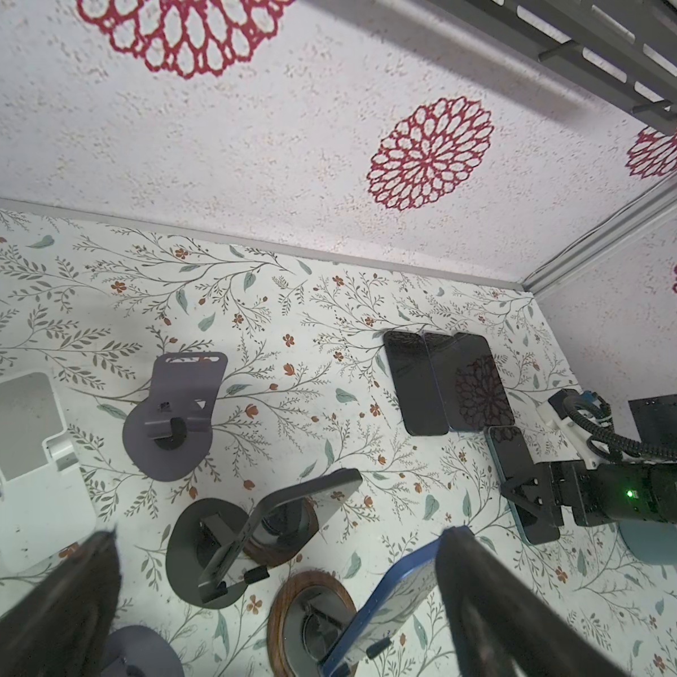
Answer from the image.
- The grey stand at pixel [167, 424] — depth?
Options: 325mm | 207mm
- 325mm
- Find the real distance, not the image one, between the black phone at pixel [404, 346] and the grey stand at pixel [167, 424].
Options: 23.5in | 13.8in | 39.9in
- 13.8in
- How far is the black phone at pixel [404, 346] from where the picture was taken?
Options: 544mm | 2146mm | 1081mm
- 544mm
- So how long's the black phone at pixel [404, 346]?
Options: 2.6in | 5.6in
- 5.6in
